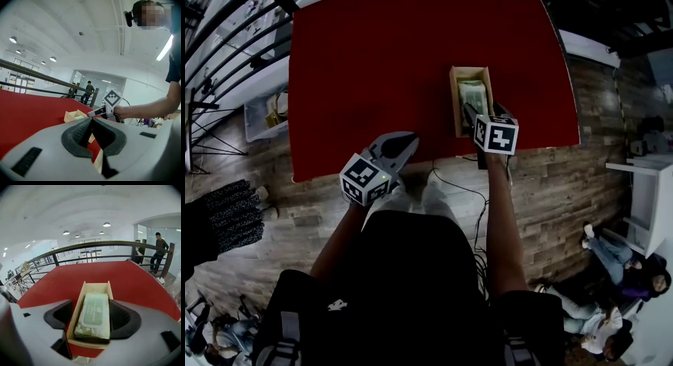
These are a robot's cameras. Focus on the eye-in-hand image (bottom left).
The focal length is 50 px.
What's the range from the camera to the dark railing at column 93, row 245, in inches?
28.5
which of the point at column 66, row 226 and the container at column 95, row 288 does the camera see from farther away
point at column 66, row 226
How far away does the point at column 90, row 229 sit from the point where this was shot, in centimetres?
506.7
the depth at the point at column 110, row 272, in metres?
0.478
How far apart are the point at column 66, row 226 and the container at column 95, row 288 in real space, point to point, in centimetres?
649.3
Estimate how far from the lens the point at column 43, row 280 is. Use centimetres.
47.2
